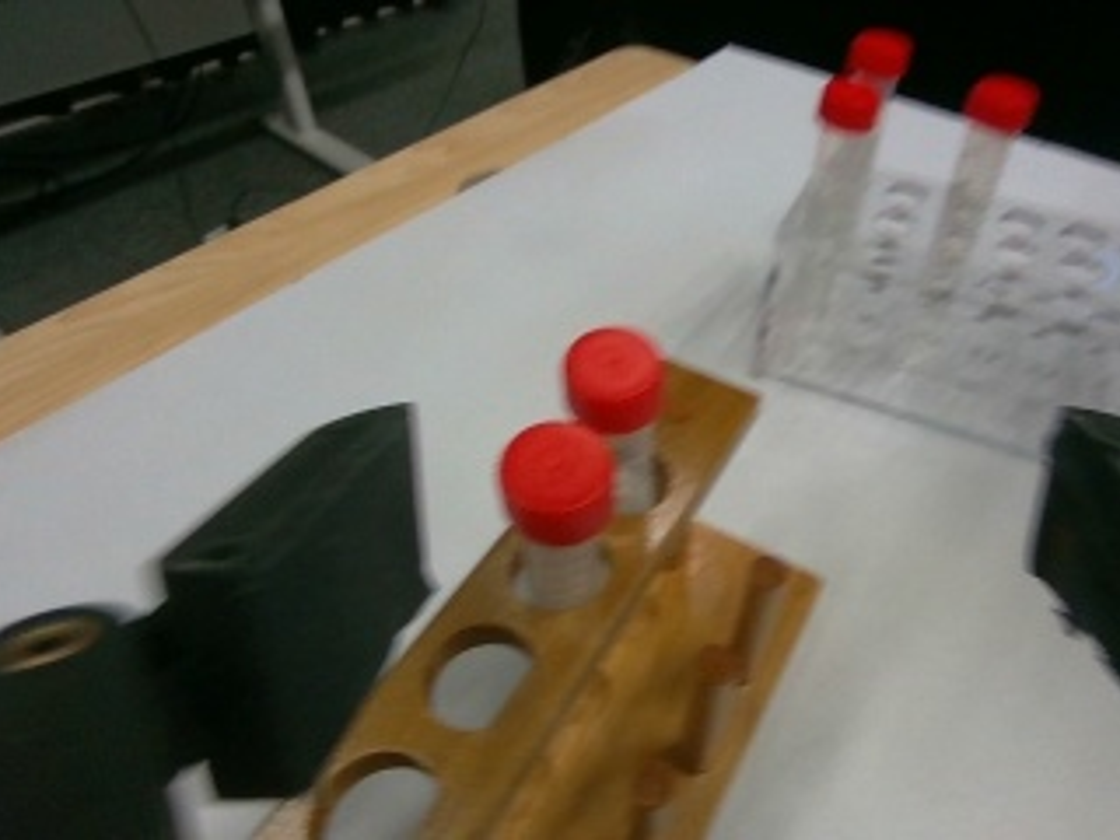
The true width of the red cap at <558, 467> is 0.019m.
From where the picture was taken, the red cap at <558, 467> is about 0.132m away.
